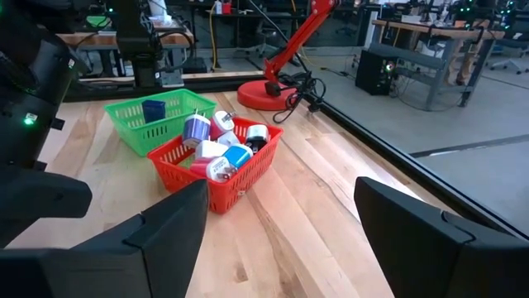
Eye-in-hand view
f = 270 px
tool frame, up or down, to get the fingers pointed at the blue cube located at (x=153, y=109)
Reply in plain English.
In the end effector's frame, the vertical direction toward the blue cube located at (x=153, y=109) is down.

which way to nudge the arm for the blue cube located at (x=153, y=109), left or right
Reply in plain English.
For alignment with the blue cube located at (x=153, y=109), the direction of travel is left.

